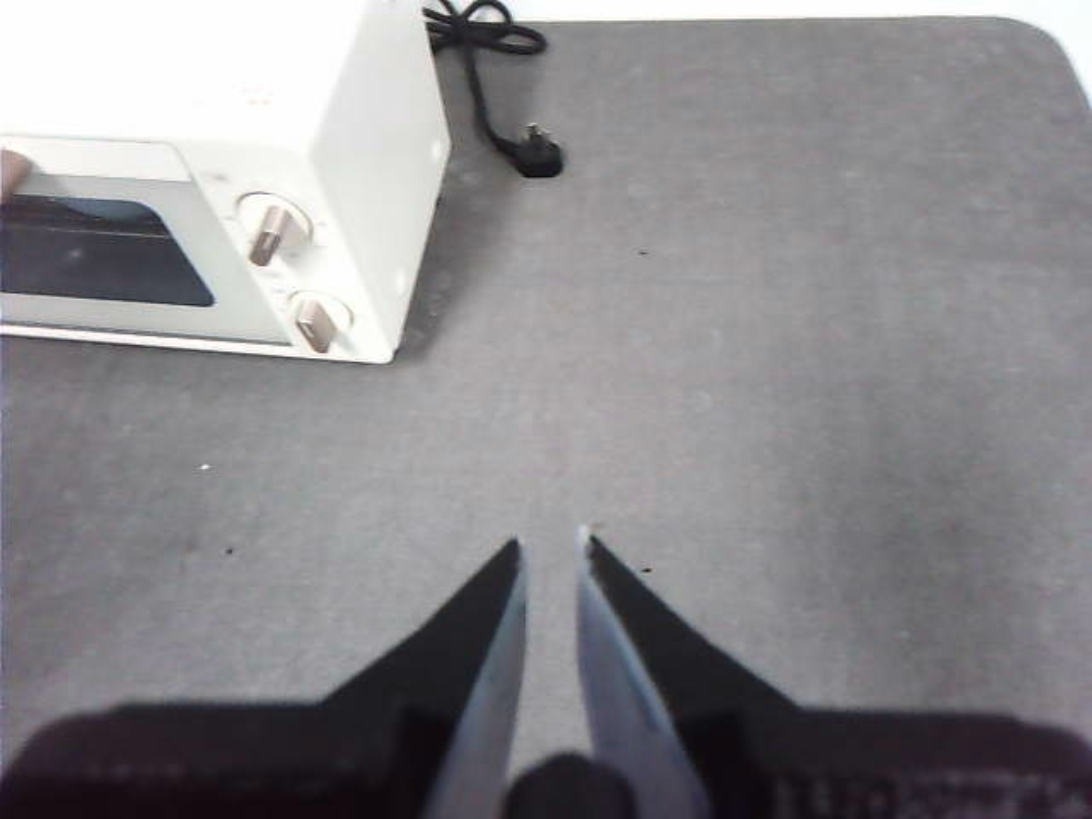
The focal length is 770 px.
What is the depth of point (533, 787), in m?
0.099
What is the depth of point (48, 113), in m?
0.362
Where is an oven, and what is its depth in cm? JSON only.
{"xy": [384, 154], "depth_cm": 44.3}
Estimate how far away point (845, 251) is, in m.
0.565
